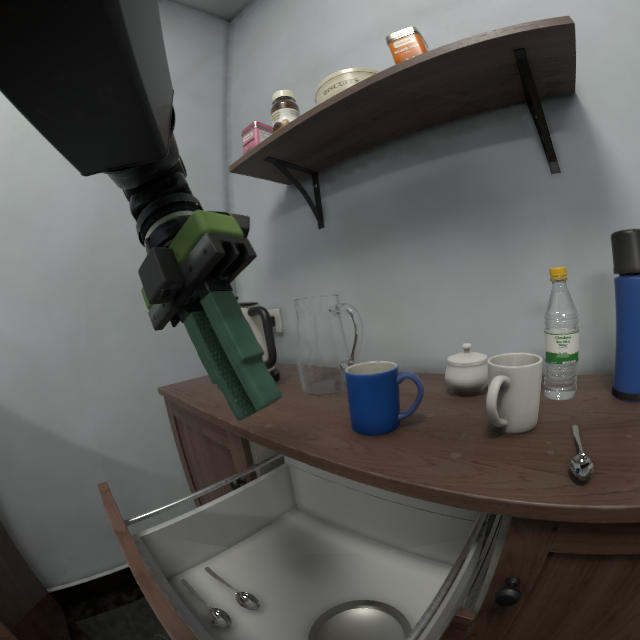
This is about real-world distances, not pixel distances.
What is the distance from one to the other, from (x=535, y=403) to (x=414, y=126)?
656 mm

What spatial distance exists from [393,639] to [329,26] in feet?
5.132

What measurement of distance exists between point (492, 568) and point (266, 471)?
44.9 cm

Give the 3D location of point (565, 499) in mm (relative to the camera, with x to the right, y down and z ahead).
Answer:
(225, 165, 172)

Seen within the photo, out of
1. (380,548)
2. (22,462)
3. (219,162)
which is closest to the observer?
(380,548)

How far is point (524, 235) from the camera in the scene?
0.511 metres

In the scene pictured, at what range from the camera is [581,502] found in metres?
0.158

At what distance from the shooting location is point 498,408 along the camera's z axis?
332mm

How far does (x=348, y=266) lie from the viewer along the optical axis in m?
0.830

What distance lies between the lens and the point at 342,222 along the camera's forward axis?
2.699 feet

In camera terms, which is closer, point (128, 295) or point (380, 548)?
point (380, 548)

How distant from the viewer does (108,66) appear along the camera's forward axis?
76mm

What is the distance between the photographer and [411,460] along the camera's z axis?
32.1cm

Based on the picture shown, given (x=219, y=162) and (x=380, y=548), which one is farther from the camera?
(x=219, y=162)

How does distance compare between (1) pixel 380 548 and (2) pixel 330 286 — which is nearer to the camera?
(1) pixel 380 548

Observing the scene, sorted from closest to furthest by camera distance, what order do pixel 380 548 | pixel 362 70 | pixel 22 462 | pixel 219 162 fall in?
pixel 380 548 < pixel 362 70 < pixel 22 462 < pixel 219 162

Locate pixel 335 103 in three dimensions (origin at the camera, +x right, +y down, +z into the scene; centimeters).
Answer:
(3.2, -44.6, 50.3)

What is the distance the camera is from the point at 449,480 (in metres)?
0.263

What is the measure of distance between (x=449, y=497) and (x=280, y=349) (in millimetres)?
874

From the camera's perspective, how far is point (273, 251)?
1.034m

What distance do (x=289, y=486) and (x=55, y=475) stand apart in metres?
0.826

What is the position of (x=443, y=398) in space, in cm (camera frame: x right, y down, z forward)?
(22.7, 14.4, 50.3)

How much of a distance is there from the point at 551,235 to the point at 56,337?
1345mm
